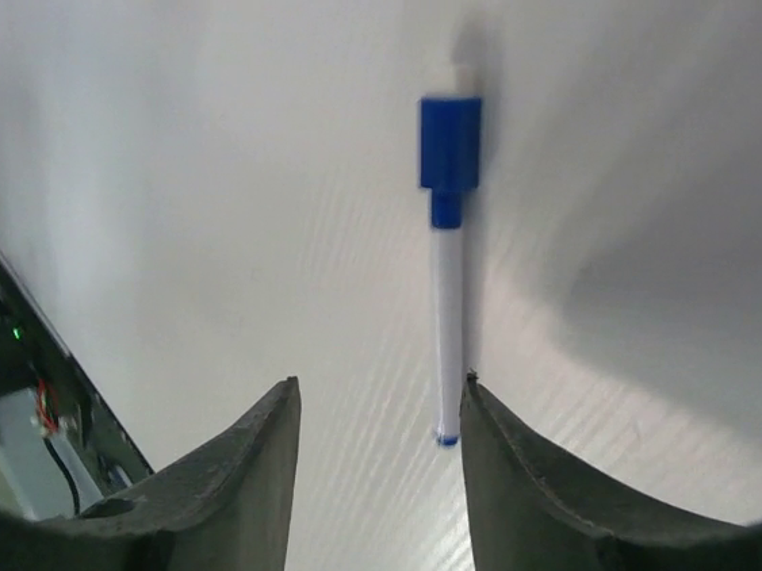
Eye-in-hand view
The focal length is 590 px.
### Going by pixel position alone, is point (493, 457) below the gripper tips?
Yes.

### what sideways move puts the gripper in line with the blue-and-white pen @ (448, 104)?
About 17 mm to the right.

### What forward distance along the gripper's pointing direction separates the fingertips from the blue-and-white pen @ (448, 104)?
Close to 55 mm.

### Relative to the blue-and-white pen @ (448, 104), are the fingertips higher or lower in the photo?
In the photo, the fingertips appear lower than the blue-and-white pen @ (448, 104).

